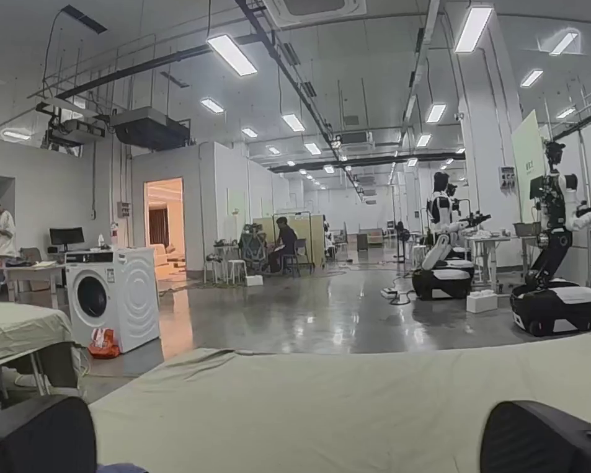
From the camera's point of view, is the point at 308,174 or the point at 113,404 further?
the point at 308,174

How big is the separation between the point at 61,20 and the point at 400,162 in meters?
7.948

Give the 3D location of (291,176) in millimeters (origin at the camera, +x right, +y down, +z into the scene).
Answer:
(-106, -1483, 8586)

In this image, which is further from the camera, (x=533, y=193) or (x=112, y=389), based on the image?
(x=533, y=193)

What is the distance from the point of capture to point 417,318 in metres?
3.310

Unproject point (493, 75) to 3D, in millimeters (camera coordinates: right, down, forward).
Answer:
(3795, -3055, 5590)

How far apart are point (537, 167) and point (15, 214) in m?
8.427

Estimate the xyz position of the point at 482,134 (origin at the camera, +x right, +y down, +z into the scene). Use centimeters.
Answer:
(347.9, -188.0, 577.9)

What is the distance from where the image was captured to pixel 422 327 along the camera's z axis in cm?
298.1

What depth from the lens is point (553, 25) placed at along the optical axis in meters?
5.429

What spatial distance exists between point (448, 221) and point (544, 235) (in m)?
1.587

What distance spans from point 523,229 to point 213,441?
3949 mm

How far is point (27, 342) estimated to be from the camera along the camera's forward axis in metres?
1.224

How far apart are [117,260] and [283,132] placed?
22.597 ft

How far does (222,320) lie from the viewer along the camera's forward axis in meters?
3.786

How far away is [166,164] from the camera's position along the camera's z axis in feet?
25.506

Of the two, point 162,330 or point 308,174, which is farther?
point 308,174

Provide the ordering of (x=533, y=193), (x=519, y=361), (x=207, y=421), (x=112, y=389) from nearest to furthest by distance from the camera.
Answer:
(x=207, y=421) → (x=519, y=361) → (x=112, y=389) → (x=533, y=193)

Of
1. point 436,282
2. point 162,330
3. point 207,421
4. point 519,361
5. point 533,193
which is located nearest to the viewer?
point 207,421

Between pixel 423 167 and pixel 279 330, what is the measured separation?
6180mm

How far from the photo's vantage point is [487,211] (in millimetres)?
5745

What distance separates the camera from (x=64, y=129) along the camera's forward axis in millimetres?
6144

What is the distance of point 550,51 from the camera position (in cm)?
624.1
